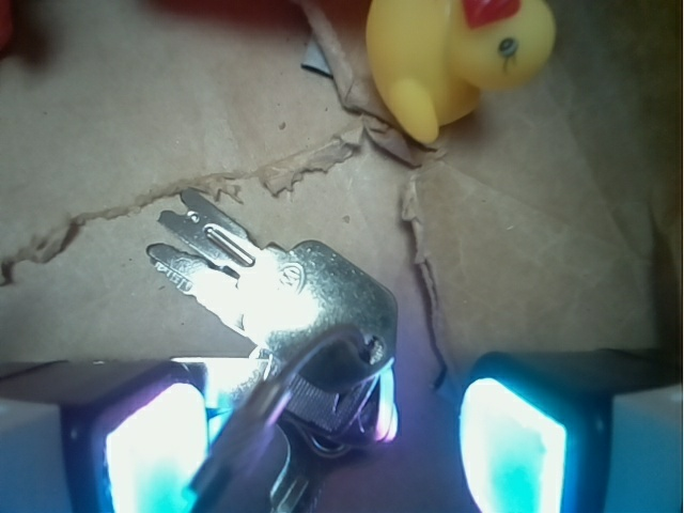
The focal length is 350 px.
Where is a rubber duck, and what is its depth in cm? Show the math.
Position in the image: (438, 52)
Endpoints: (371, 71), (538, 71)
Size in pixels = 538 − 371 = 167 px
Actual size ≈ 2.8 cm
Distance = focal length × actual size ÷ size in pixels = 350 × 2.8 ÷ 167 = 5.9 cm
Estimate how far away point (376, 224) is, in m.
0.077
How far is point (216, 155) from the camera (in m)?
0.072
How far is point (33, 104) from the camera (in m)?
0.066
